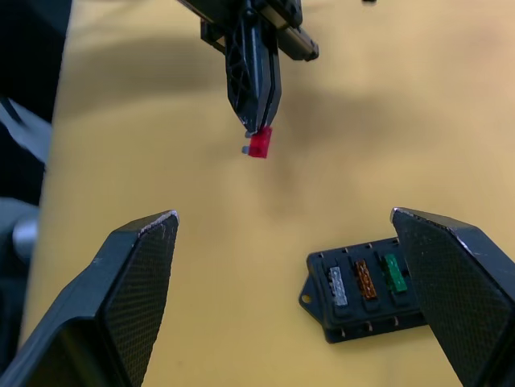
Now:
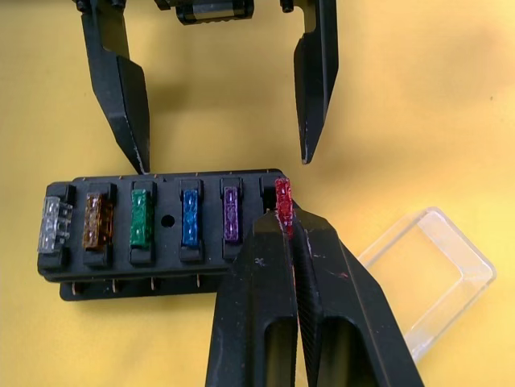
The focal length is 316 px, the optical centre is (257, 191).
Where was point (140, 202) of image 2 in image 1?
[393, 263]
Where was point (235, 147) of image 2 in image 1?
hidden
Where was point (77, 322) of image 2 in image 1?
[341, 360]
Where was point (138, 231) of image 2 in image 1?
[399, 282]
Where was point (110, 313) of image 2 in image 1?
[362, 350]
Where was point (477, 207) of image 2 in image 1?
out of view
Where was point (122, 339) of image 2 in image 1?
[378, 368]
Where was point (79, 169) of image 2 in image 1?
[304, 247]
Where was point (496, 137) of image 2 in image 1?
out of view
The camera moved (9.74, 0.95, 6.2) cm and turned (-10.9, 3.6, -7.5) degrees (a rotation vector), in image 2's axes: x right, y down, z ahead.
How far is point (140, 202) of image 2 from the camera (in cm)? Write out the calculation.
In image 1: (393, 263)
Lens distortion: small
Without the rotation = (393, 263) rotated by (10.9, -3.6, 7.5) degrees = (360, 216)
Shift in x = 360 − 140 = 220 px
Pixels from centre = 360 − 257 = 103 px
Depth = (focal length × move right − pixels from centre × move ahead) / shift = (316 × 9.74 − 103 × 6.2) / 220 = (3077.84 − 638.6) / 220 = 2439.24 / 220 = 11.1 cm
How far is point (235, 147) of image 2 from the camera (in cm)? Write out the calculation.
In image 1: hidden, so can't triangulate
Estimated depth ≈ 15.4 cm
